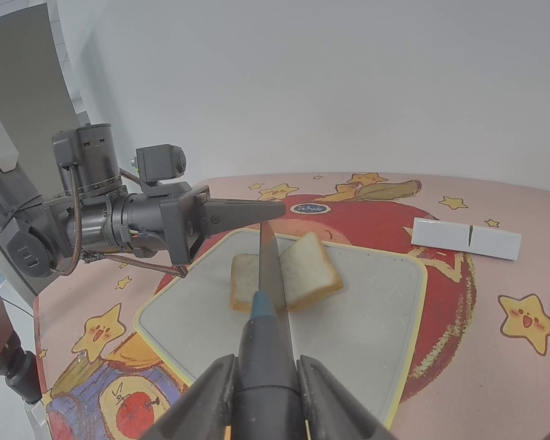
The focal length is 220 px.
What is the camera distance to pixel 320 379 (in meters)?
0.064

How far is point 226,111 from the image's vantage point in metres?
0.494

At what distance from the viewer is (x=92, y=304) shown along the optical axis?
233 mm

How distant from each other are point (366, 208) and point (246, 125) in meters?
0.339

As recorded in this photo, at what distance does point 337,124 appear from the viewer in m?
0.387

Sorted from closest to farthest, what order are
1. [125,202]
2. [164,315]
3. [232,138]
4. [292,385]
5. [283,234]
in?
[292,385]
[125,202]
[164,315]
[283,234]
[232,138]

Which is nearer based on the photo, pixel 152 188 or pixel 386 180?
pixel 152 188

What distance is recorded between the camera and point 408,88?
294mm

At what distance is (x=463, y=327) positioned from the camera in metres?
0.114

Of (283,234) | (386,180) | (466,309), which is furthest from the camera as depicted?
(386,180)

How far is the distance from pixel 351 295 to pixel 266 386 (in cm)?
12.4

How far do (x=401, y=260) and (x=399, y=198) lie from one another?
0.452 ft

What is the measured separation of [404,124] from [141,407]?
0.480 m

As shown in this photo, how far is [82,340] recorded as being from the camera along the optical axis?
0.177m

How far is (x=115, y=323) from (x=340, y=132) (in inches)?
17.68

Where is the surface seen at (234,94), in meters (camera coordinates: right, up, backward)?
(-0.089, 0.283, -0.462)

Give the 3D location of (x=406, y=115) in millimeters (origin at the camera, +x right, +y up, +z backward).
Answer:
(212, 174, -316)

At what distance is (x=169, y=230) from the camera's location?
13.8cm

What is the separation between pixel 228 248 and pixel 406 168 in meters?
0.327

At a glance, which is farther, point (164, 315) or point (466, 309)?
point (164, 315)

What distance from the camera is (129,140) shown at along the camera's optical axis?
2.535ft

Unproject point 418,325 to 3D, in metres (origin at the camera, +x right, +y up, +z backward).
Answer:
(0.101, -0.070, -0.126)

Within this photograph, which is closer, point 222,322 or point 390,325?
point 390,325
